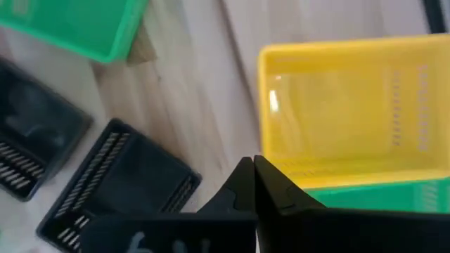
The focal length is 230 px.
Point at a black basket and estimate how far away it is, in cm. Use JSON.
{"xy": [131, 181], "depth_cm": 29.1}
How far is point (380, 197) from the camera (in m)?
0.25
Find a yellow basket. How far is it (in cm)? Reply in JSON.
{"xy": [354, 94], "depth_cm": 22.7}
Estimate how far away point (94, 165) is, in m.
0.25
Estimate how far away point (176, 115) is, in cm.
28.6
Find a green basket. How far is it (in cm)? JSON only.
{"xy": [89, 27], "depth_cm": 27.6}
